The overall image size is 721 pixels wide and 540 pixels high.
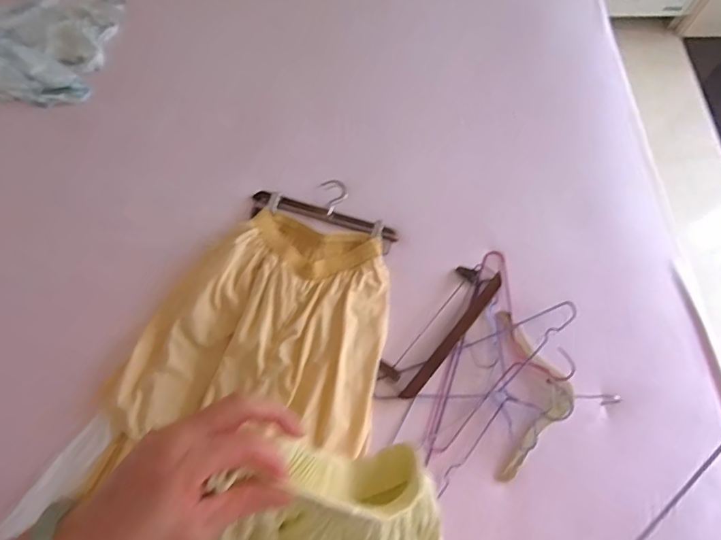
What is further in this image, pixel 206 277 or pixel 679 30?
pixel 679 30

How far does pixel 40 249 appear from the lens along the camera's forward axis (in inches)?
55.19

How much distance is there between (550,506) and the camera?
80.7 centimetres

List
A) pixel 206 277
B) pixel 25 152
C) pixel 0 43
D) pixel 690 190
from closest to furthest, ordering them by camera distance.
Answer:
1. pixel 206 277
2. pixel 0 43
3. pixel 25 152
4. pixel 690 190

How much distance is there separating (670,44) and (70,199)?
6.988 feet

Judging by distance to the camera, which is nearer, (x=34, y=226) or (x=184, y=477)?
(x=184, y=477)

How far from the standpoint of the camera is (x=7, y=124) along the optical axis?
1.227 metres

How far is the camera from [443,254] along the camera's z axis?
98.5 cm

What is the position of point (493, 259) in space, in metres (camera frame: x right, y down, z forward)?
(0.269, -0.021, 0.974)

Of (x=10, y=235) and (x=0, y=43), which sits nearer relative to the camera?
(x=0, y=43)

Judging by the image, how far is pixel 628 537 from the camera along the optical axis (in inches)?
31.27

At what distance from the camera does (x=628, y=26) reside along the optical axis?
74.62 inches

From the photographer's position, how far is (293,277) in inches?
36.22

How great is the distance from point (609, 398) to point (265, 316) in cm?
63.2

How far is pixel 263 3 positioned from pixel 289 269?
0.839 metres

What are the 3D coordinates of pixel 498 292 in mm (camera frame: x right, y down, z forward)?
(269, 45, 942)

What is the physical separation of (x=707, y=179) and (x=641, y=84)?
394 millimetres

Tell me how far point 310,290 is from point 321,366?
148mm

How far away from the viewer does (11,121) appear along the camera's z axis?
1.231 metres

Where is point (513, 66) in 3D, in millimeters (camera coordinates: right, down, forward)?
(395, -526, 1254)

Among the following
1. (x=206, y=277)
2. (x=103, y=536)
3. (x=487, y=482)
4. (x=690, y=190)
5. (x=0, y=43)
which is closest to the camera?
(x=103, y=536)

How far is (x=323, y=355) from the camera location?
859mm

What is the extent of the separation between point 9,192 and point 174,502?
141.9cm
